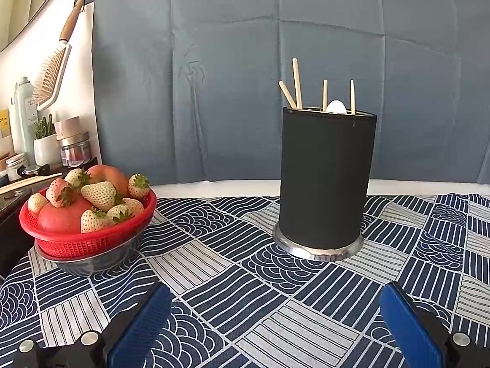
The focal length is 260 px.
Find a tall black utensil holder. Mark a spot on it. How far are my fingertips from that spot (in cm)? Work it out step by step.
Where the fingertips would meet: pixel (273, 278), depth: about 13.1 cm
Tall black utensil holder: pixel (327, 150), depth: about 24.3 cm
Forward = object depth - fingertip depth = 24.3 - 13.1 = 11.2 cm
Right of the fingertips: about 5.2 cm
Down from the fingertips: about -9.3 cm
Distance = sqrt(forward^2 + right^2 + down^2) = sqrt(11.2^2 + 5.2^2 + (-9.3)^2) = 15.5 cm
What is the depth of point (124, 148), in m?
0.455
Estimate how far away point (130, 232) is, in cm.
23.1
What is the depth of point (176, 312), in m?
0.209
